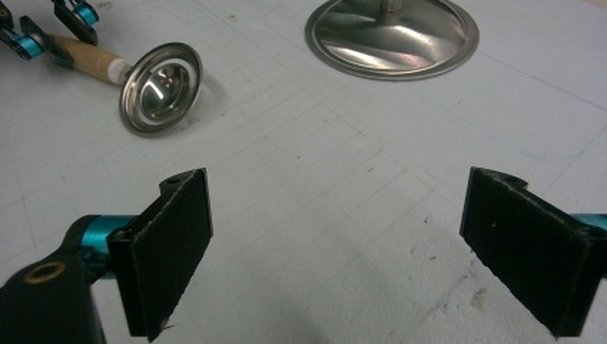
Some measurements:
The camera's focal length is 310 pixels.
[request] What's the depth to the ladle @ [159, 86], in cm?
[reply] approximately 22.3 cm
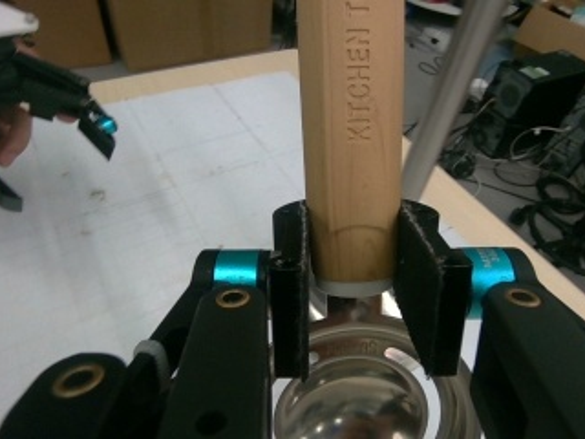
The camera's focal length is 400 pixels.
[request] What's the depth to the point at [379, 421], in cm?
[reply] approximately 8.9 cm
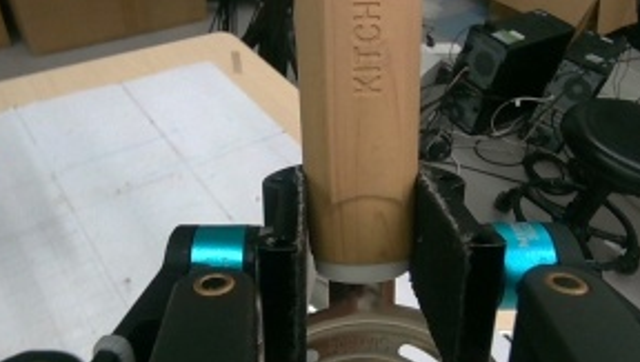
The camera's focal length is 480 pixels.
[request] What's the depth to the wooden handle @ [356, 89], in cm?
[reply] approximately 8.6 cm
